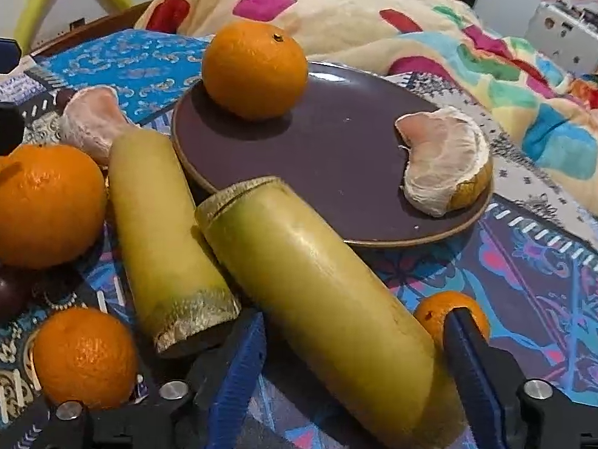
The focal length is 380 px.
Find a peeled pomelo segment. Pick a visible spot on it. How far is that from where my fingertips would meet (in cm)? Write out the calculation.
Where the fingertips would meet: pixel (354, 330), depth ≈ 12.9 cm
Peeled pomelo segment: pixel (448, 167), depth ≈ 19.8 cm
Ahead = object depth − fingertip depth = 19.8 − 12.9 = 6.9 cm
Right of the fingertips ≈ 5.1 cm
Down from the fingertips ≈ -6.8 cm
Straight-line distance = √(ahead² + right² + down²) = √(6.9² + 5.1² + (-6.8)²) = 10.9 cm
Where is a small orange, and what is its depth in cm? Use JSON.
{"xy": [40, 200], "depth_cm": 9.9}
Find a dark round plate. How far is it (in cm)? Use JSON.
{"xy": [337, 148], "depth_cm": 23.0}
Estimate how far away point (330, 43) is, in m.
0.482
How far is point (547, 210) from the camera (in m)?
0.242
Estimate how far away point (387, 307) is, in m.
0.112
